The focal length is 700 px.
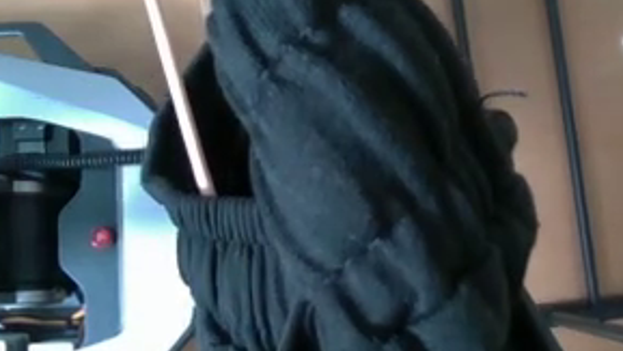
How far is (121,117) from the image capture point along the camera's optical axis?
3.146 ft

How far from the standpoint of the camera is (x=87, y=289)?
96.9 cm

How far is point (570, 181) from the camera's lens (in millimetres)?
1228

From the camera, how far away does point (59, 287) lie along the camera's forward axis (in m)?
1.00

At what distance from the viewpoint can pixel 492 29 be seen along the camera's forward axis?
1260mm

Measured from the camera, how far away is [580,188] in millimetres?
1221

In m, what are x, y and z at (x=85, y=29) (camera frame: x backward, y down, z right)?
(-1.216, -0.244, -0.379)

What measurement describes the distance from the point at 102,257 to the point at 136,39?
42.2 cm

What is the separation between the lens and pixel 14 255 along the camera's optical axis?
98.8 centimetres

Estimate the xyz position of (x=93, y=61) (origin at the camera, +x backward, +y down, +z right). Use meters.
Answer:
(-1.213, -0.189, -0.365)

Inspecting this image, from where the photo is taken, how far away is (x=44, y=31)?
1.01 m

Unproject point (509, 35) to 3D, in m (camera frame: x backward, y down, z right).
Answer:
(-1.258, -0.249, 0.358)

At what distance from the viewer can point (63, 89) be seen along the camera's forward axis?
97.0cm

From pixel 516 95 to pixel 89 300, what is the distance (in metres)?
0.80
